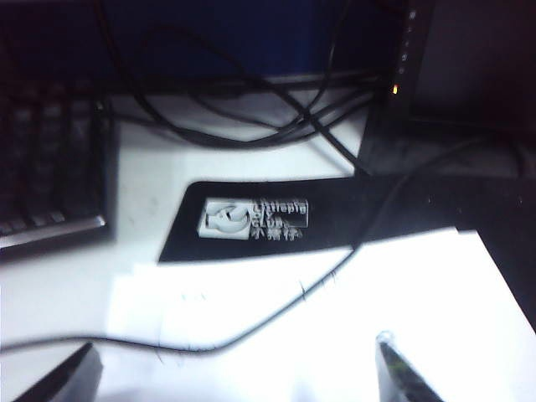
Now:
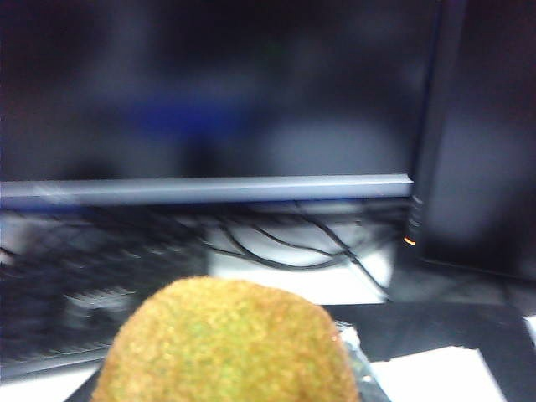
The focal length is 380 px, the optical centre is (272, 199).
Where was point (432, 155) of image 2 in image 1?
out of view
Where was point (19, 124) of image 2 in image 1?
out of view
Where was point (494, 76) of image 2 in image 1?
out of view
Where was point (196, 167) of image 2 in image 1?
out of view
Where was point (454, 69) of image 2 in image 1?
out of view
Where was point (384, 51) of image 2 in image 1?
out of view
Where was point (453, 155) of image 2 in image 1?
out of view
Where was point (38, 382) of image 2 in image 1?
out of view
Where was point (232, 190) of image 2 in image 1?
out of view
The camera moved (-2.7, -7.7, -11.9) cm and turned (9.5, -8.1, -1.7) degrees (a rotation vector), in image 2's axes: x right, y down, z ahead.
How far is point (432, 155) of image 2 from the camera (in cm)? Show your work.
Match in image 1: out of view, so can't triangulate
Depth by eye ≈ 31.3 cm
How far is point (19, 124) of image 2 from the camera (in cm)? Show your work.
Match in image 1: out of view, so can't triangulate
Depth by eye ≈ 28.9 cm
